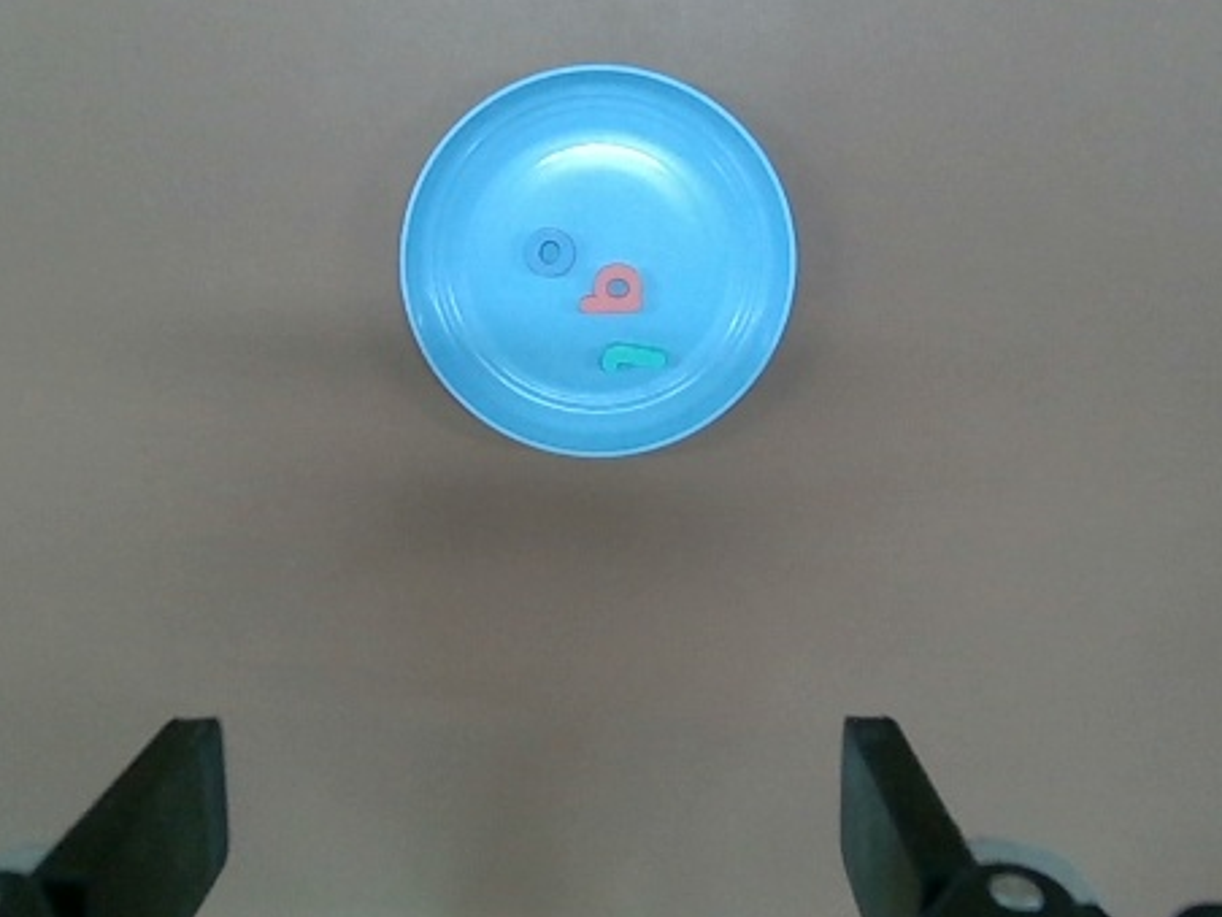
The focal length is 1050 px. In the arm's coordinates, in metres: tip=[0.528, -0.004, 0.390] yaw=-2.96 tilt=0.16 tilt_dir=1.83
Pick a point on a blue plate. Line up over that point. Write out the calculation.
Blue plate: at (598, 263)
Where the gripper would land: (572, 281)
Error right in the image ≈ 0.014 m
Error up in the image ≈ 0.009 m
Image right, in the arm's axes = (cos(yaw), sin(yaw)) = (cos(-2.96), sin(-2.96)) = (-0.984, -0.181)
Image up, in the arm's axes = (-sin(yaw), cos(yaw)) = (0.181, -0.984)
Move = error right × image right + error up × image up = 0.014 × (-0.984, -0.181) + 0.009 × (0.181, -0.984) = (-0.012, -0.011) m
Goal = tip + move = (0.528, -0.004) + (-0.012, -0.011) = (0.516, -0.015) m
Distance to move = √((-0.012)² + (-0.011)²) = 0.016 m
Lined up to begin with (within 0.02 m)? 0.016 < 0.02, so yes
